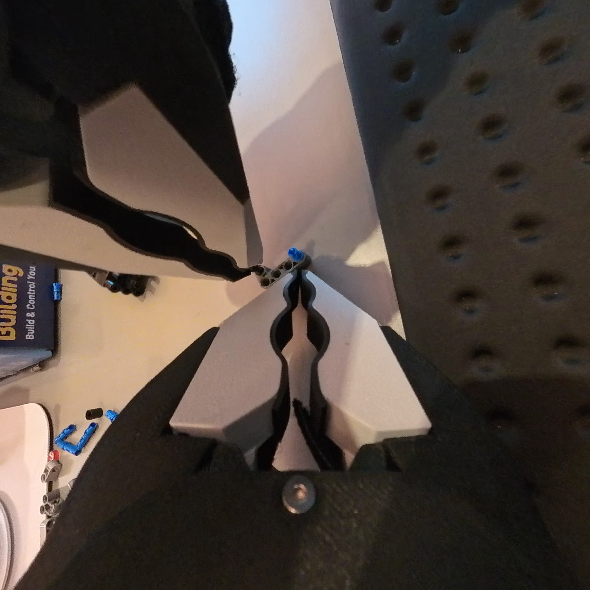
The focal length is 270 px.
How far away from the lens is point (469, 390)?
0.096 meters

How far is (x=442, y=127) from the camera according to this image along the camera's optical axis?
116 millimetres

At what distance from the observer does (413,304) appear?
0.113m

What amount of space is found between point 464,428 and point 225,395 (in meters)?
0.059

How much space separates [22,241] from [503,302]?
0.152 meters

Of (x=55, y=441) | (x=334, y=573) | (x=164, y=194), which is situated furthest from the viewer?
(x=55, y=441)

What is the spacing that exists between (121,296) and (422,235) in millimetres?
220

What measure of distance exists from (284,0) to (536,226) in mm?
224

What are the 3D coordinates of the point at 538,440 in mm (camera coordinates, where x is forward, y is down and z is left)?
(85, 48, -79)

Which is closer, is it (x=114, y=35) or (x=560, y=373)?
(x=114, y=35)

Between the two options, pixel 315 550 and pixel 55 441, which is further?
pixel 55 441

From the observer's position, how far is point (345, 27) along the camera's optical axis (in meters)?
0.154

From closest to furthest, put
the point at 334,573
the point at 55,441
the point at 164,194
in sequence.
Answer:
the point at 334,573 → the point at 164,194 → the point at 55,441

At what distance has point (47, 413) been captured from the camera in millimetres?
236

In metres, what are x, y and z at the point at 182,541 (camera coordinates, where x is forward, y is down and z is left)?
(0.043, 0.040, 0.018)

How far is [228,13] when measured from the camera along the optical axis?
0.224 feet

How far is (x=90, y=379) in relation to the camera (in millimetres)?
219

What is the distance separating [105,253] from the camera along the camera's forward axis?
0.300ft

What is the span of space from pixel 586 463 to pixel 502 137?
0.377 feet

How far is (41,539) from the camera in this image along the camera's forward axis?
203mm

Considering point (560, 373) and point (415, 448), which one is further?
point (560, 373)

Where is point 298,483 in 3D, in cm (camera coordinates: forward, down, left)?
(5.0, 3.6, -0.1)

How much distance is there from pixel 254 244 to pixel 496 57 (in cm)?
12.2
